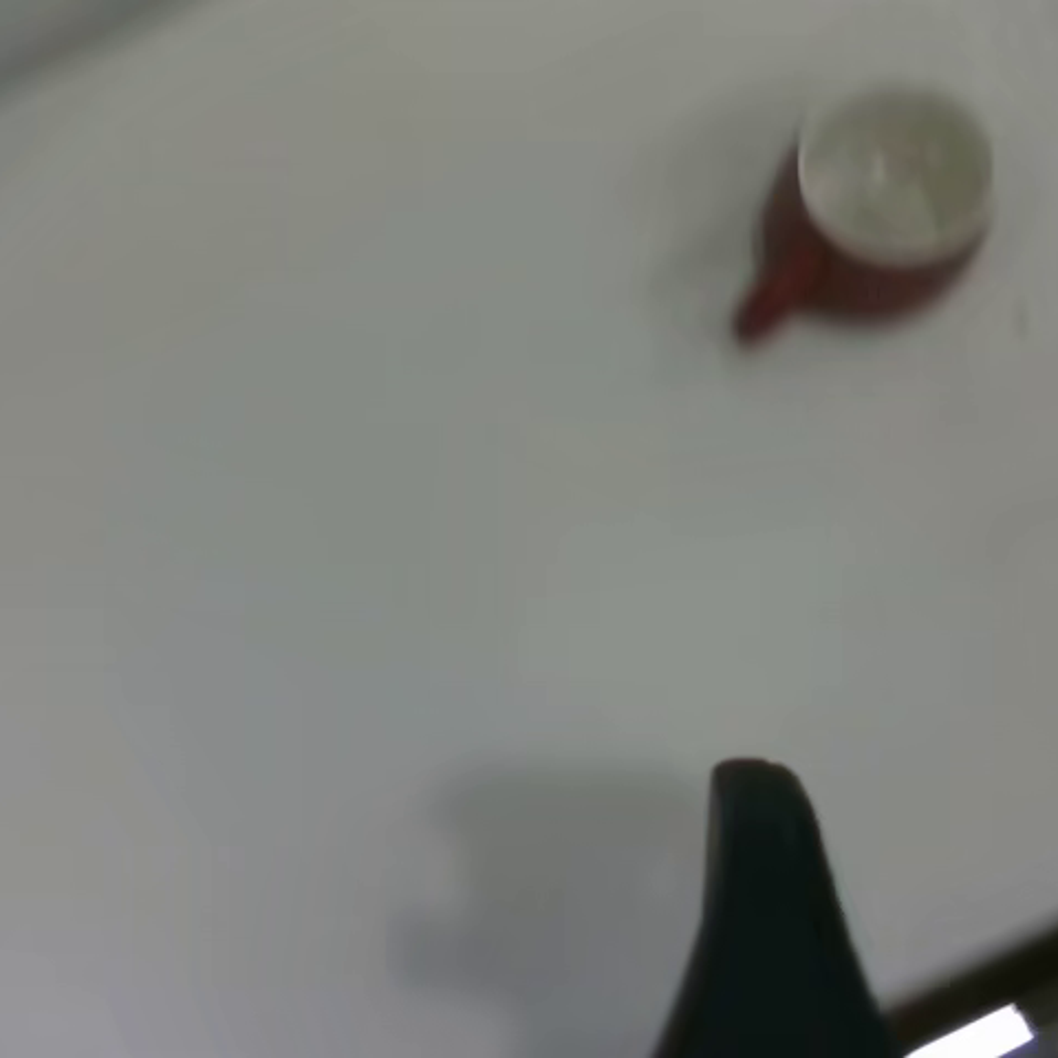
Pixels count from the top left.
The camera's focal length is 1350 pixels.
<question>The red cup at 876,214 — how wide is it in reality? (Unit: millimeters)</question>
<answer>Around 97 mm</answer>
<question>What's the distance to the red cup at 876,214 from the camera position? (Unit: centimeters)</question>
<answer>Around 56.7 cm</answer>
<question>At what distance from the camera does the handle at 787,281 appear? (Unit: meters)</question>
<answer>Around 0.539 m</answer>
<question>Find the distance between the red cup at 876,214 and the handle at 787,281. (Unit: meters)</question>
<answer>Around 0.060 m</answer>
